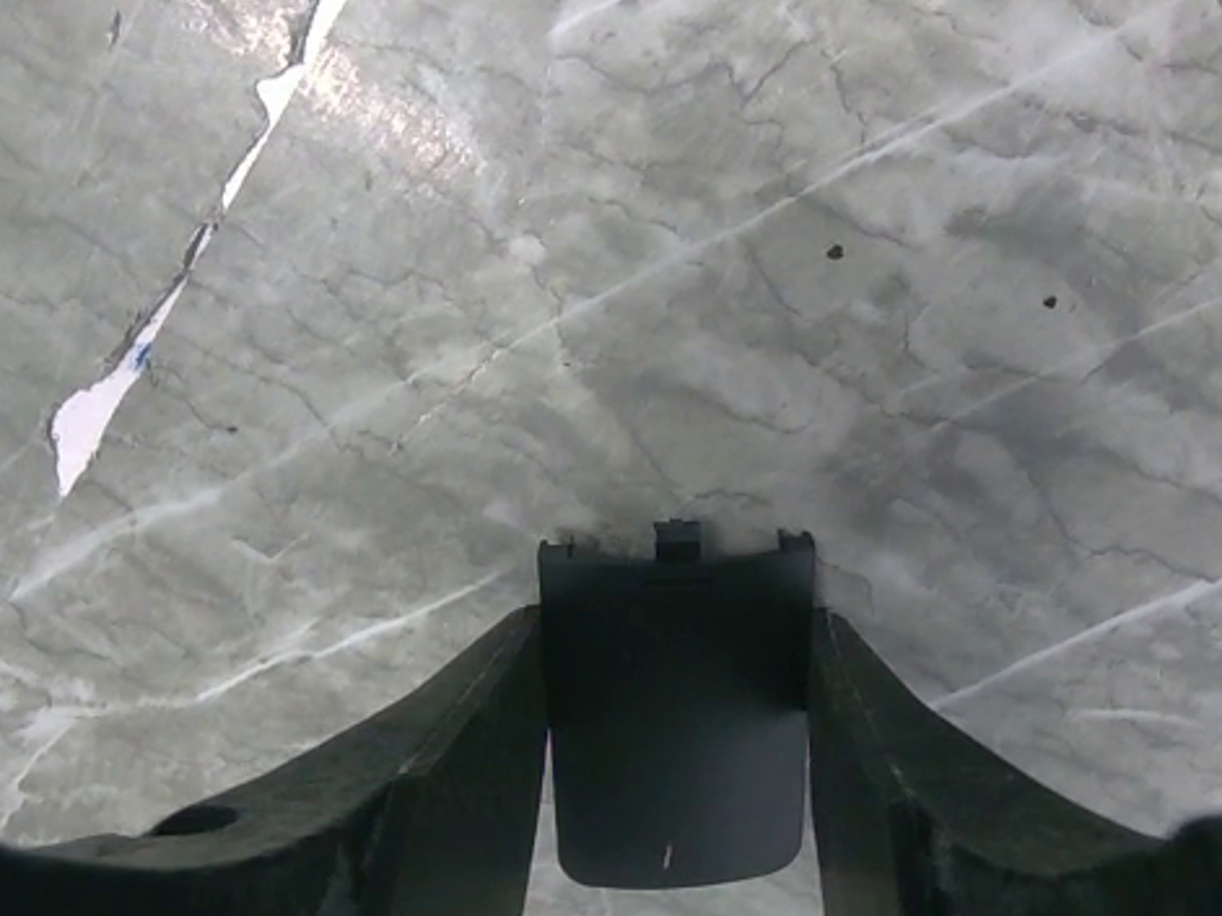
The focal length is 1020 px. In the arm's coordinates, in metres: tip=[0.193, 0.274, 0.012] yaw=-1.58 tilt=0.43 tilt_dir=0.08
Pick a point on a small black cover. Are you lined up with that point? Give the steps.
Small black cover: pixel (673, 787)
Spot straight below the gripper: (675, 634)
Offset right in the image ≈ 0.000 m
Offset up in the image ≈ -0.021 m
Image right, in the arm's axes = (cos(yaw), sin(yaw)) = (cos(-1.58), sin(-1.58)) = (-0.009, -1.000)
Image up, in the arm's axes = (-sin(yaw), cos(yaw)) = (1.000, -0.009)
Move = offset right × image right + offset up × image up = 0.000 × (-0.009, -1.000) + (-0.021) × (1.000, -0.009) = (-0.021, 0.000) m
New position = tip + move = (0.193, 0.274) + (-0.021, 0.000) = (0.172, 0.274) m
Length of the move = √((-0.021)² + 0.000²) = 0.021 m
Lined up (within 0.02 m)? 0.021 ≥ 0.02, so no
